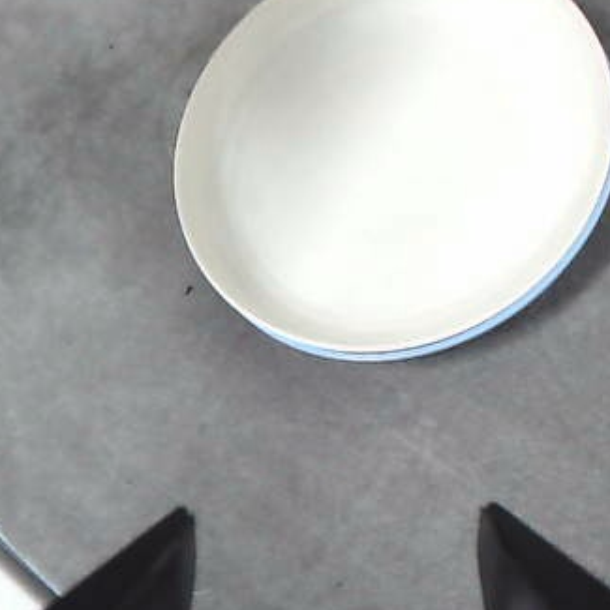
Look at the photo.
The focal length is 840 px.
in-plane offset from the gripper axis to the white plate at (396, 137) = 3.1 centimeters right; 1.2 centimeters up.
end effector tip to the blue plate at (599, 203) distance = 25.6 centimeters.
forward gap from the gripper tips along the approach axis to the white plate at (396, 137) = 31.1 centimeters.
